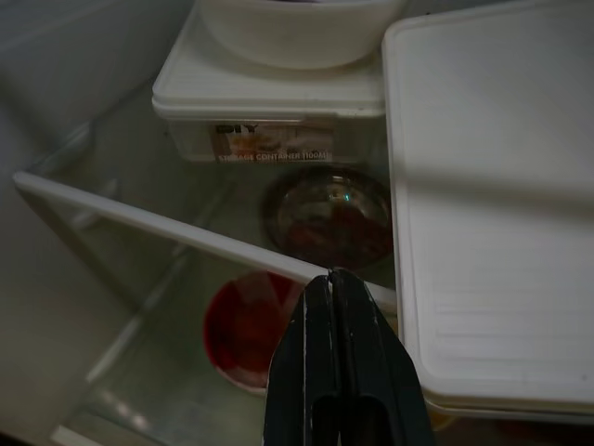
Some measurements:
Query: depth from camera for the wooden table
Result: There isn't a wooden table in this view.
